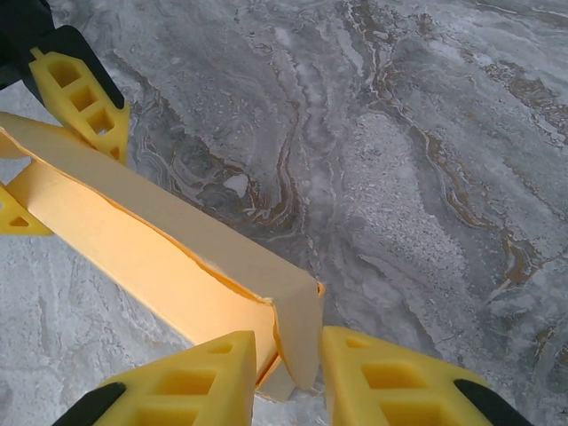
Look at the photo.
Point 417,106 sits 282 millimeters from the camera.
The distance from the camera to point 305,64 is 326 millimeters.
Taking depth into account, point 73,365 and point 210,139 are 195 millimeters apart.
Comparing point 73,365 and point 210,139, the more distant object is point 210,139.
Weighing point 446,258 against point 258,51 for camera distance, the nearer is point 446,258.
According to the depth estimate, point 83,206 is 138 millimeters from the camera.
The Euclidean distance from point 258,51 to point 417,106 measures 167 millimeters.
